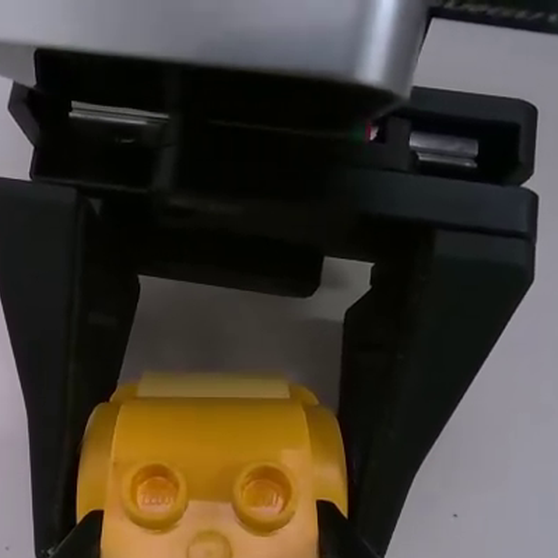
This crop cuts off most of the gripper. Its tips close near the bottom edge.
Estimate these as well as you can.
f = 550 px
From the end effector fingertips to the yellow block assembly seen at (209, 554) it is 1.7 centimeters.
